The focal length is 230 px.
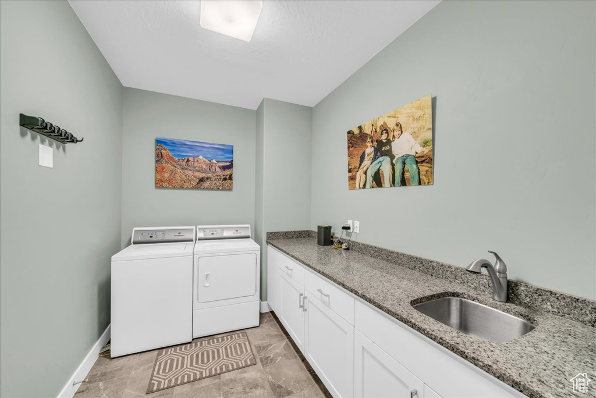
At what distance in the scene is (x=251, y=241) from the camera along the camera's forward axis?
2.73 m

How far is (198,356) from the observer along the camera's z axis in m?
2.00

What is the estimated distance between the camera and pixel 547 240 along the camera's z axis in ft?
3.28

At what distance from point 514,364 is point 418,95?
5.06 ft

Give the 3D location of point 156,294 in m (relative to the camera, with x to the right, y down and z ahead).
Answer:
(-1.27, 0.86, 2.06)

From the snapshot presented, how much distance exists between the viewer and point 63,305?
1479 mm

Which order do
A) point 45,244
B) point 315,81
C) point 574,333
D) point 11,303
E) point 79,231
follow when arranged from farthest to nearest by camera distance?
point 315,81 > point 79,231 > point 45,244 > point 11,303 > point 574,333

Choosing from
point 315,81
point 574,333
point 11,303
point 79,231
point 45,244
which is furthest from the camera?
point 315,81

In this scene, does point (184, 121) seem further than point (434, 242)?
Yes

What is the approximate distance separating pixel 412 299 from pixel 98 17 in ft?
8.84

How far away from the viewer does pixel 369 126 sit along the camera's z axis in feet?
6.66

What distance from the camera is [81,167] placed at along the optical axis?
1714 millimetres

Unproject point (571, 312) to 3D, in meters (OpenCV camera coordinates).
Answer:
(1.09, 0.45, 0.91)

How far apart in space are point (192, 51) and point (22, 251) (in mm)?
1803

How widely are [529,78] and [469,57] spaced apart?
36cm

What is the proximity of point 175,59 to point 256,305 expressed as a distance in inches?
100.0

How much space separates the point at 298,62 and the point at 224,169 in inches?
61.5

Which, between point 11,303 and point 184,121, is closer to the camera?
point 11,303

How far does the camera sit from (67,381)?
1.53 metres

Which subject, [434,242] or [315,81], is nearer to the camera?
[434,242]

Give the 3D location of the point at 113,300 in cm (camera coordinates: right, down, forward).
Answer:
(-156, 85, 193)

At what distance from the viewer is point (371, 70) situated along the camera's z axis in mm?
2061

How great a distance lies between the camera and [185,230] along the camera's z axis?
2.65m
